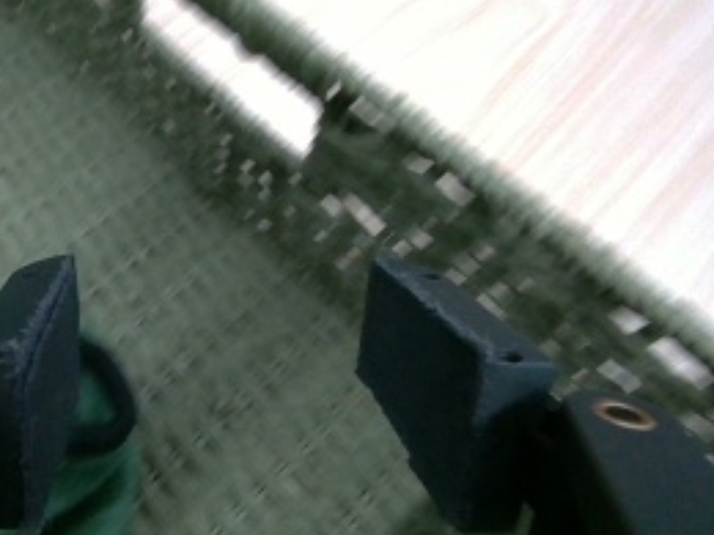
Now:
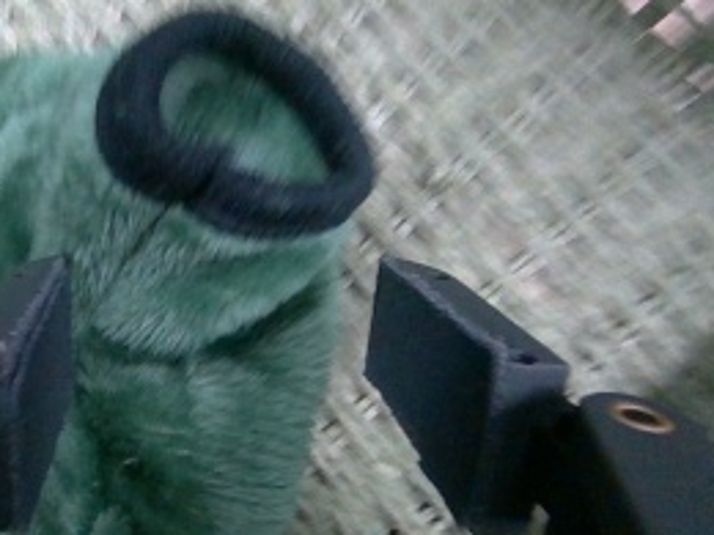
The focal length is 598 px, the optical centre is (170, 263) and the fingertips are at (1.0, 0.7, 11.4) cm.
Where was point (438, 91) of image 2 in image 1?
[224, 345]
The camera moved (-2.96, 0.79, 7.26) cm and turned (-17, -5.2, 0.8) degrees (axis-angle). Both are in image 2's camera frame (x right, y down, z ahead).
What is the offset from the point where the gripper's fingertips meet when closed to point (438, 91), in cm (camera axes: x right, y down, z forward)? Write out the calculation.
Match in image 1: (224, 345)
Lens distortion: small
With the camera's turn undone = (224, 345) rotated by (17, 5.2, -0.8) degrees = (280, 165)
Disparity in x = 280 - 438 = -158 px
Pixels from centre = 280 - 170 = 110 px
Depth = (focal length · move right - pixels from centre · move ahead) / disparity = (598 · (-2.96) - 110 · 7.26) / (-158) = (-1770.08 - 798.6) / (-158) = -2568.68 / (-158) = 16.3 cm
Right of the camera = (x - centre x) · depth / focal length = (438 - 170) · 16.3 / 598 = 7.3 cm
Down from the camera = (y - centre y) · depth / focal length = (91 - 263) · 16.3 / 598 = -4.7 cm
From the fingertips = (right, down, depth) - fingertips = (7.3, -4.7, 16.3) - (1.0, 0.7, 11.4) = (6.3, -5.4, 4.9) cm
Would closing now pinch that exact spot? no
